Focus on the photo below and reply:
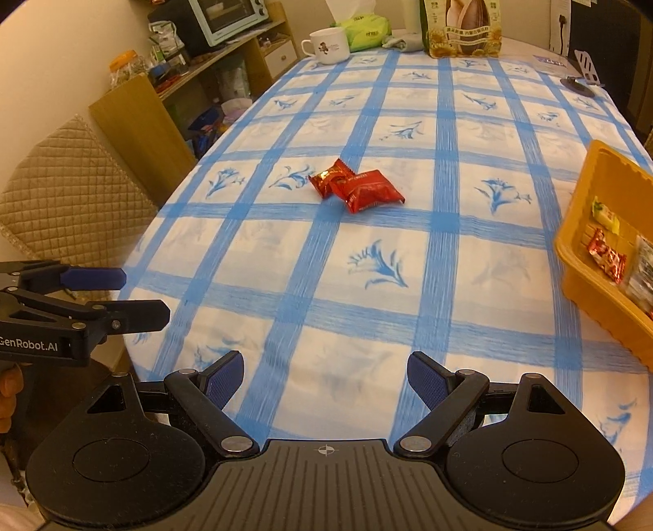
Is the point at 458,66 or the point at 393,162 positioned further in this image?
the point at 458,66

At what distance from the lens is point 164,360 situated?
10.58 inches

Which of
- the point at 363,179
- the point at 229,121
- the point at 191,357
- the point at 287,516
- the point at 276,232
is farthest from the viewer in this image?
the point at 229,121

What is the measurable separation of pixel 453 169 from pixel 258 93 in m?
1.24

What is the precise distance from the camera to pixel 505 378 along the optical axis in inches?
7.54

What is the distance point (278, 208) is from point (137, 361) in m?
0.23

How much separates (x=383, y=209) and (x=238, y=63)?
1.24 m

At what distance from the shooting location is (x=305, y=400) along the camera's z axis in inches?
8.72

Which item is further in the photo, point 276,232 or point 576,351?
point 276,232

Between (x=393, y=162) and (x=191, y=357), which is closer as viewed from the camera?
(x=191, y=357)

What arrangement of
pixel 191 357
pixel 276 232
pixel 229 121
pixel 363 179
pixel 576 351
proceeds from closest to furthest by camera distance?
pixel 576 351, pixel 191 357, pixel 363 179, pixel 276 232, pixel 229 121

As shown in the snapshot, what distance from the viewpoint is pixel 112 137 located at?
83.7 centimetres

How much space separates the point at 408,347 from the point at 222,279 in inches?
7.67

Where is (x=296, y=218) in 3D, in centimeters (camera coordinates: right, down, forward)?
(-3.0, -6.9, 32.5)

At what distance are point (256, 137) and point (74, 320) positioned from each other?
0.42 m

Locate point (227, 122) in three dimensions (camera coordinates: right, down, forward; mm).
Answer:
(-396, -647, 1075)

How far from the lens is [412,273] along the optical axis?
25.7 cm

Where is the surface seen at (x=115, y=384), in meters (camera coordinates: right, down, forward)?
(-0.061, 0.030, 0.070)

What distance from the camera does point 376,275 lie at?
0.26m

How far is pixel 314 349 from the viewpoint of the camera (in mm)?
242

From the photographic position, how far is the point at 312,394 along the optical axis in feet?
0.73

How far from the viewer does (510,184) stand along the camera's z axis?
0.931 ft

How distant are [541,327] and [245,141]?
0.48 metres
